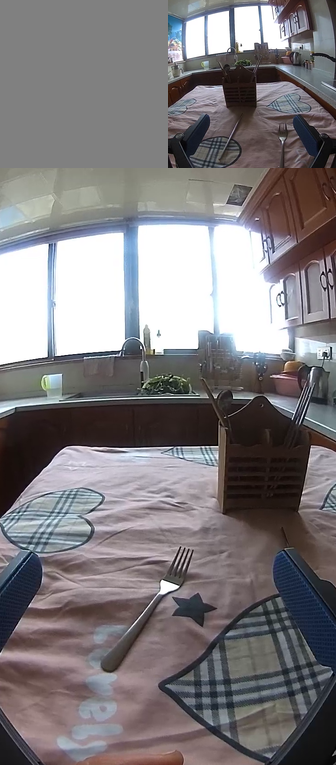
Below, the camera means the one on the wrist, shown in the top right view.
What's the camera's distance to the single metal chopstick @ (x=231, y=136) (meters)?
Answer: ~0.257 m
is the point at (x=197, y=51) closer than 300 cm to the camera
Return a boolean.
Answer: true
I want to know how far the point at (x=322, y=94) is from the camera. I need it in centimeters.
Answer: ~38.8 cm
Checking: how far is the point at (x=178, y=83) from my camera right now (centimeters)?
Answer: ~115.1 cm
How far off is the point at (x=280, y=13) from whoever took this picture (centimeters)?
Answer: ~126.0 cm
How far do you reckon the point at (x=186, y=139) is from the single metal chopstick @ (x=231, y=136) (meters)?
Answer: ~0.228 m
